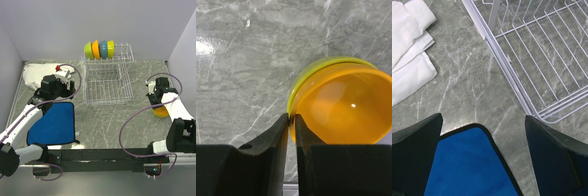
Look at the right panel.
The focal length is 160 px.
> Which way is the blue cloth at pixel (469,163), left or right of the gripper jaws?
left
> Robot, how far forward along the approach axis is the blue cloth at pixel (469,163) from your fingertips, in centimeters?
2.1cm
